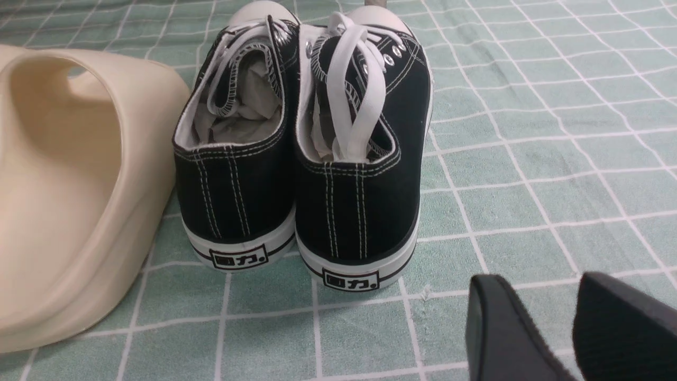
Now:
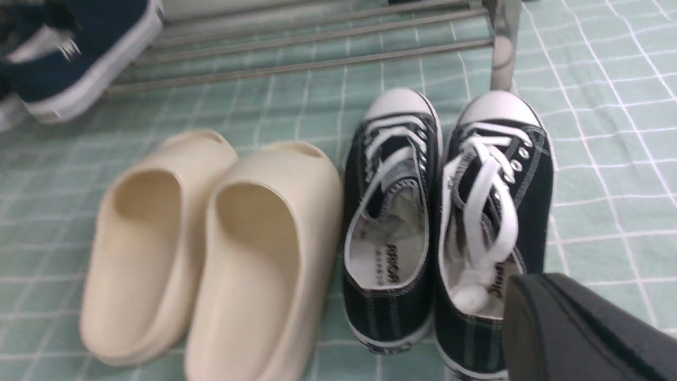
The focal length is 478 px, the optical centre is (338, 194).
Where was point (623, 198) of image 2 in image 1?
[503, 112]
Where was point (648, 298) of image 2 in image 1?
[537, 196]
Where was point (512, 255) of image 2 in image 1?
[381, 125]
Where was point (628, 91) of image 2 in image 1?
[502, 31]
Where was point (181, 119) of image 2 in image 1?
hidden
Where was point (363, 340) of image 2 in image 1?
[203, 248]
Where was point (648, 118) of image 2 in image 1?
[522, 51]
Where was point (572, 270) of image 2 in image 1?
[454, 177]
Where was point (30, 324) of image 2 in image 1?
out of view
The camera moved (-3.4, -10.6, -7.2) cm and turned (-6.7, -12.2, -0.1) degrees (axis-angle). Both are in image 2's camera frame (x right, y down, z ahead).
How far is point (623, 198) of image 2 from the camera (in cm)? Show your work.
Same point in image 1: (503, 112)
Lens distortion: small
With the camera's turn undone = (503, 112) rotated by (6.7, 12.2, 0.1) degrees = (636, 41)
Disparity in y = 41 - 198 = -157 px
Pixels from centre = 41 - 194 = -153 px
Depth = (focal length × move down - pixels from centre × move ahead) / disparity = (478 × (-10.6) - (-153) × (-7.2)) / (-157) = (-5066.8 - 1101.6) / (-157) = -6168.4 / (-157) = 39.3 cm
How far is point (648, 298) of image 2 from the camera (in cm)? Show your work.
Same point in image 1: (537, 196)
Lens distortion: small
With the camera's turn undone = (537, 196) rotated by (6.7, 12.2, 0.1) degrees = (672, 137)
Disparity in y = 137 - 298 = -161 px
Pixels from centre = 137 - 194 = -57 px
Depth = (focal length × move down - pixels from centre × move ahead) / disparity = (478 × (-10.6) - (-57) × (-7.2)) / (-161) = (-5066.8 - 410.4) / (-161) = -5477.2 / (-161) = 34.0 cm
